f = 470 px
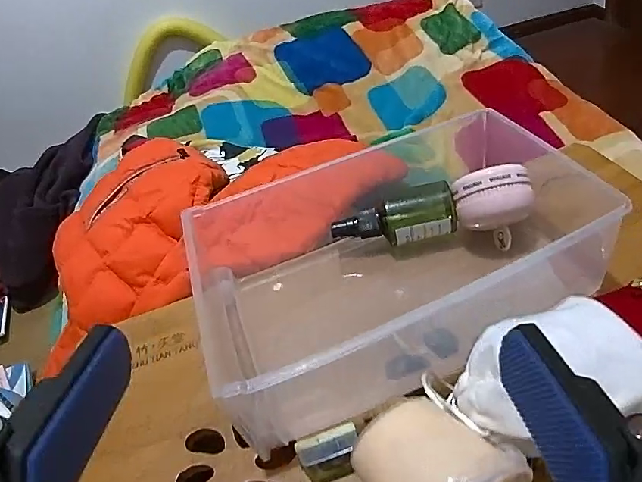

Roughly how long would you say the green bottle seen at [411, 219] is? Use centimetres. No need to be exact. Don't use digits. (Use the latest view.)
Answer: Nine centimetres.
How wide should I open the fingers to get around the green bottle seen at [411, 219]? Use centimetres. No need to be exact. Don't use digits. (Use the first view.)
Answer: Three centimetres.
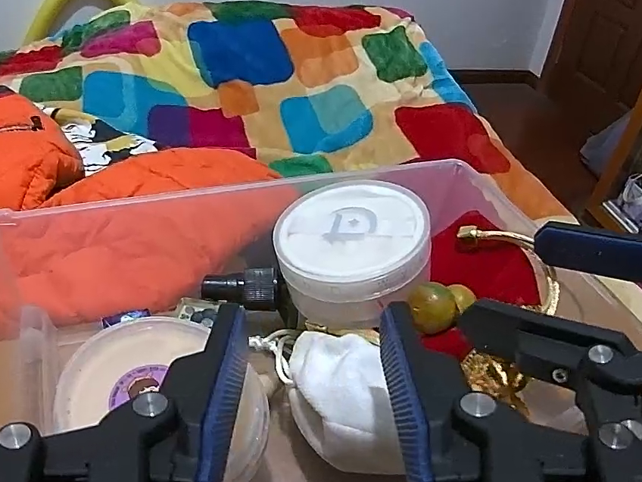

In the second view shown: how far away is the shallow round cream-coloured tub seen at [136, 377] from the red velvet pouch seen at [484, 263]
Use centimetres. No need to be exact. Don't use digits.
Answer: Fifteen centimetres.
